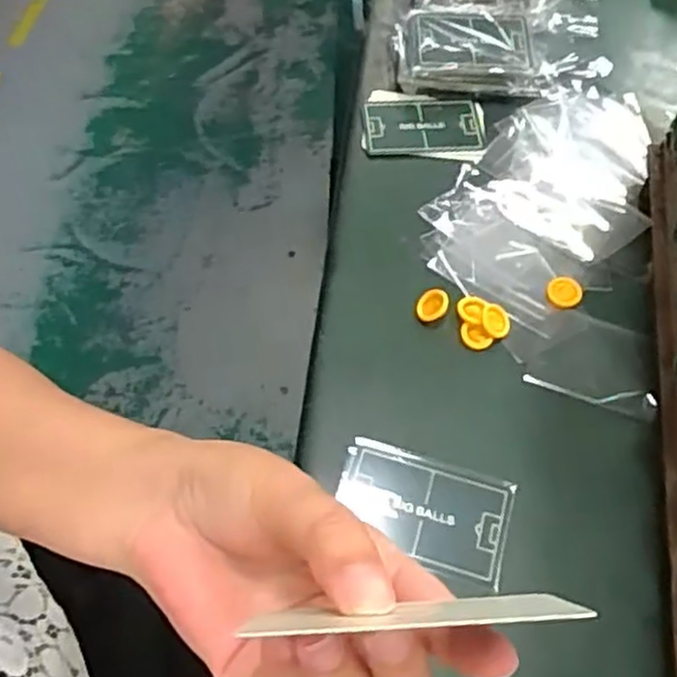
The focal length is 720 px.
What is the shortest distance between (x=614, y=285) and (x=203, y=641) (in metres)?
0.33

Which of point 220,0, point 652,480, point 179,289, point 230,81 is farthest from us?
point 220,0

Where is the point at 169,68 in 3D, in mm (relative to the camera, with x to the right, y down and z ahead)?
(-395, -633, 1696)

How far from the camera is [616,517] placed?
0.37m

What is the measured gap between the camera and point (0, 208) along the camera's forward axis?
4.798 feet

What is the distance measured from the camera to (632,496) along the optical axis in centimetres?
37.8

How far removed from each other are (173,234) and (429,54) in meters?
0.99

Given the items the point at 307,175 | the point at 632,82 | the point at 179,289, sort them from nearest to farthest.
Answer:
the point at 632,82 < the point at 179,289 < the point at 307,175

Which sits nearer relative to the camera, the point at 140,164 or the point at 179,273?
the point at 179,273

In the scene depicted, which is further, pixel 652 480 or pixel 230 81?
pixel 230 81

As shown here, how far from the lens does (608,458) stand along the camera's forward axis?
391 millimetres

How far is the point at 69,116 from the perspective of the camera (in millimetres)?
1638

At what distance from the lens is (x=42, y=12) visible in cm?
179.7

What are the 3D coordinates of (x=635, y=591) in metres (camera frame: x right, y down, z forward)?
(0.145, 0.123, 0.353)

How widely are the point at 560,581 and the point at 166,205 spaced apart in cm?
126.6

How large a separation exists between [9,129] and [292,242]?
28.42 inches

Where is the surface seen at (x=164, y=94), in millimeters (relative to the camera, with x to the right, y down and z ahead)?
(-396, -557, 1652)

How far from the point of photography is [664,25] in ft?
1.99

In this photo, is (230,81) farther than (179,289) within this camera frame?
Yes

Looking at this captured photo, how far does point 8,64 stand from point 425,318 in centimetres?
166.8

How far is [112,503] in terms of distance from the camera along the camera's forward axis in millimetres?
270

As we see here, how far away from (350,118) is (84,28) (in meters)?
1.54

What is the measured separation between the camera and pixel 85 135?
5.210 feet
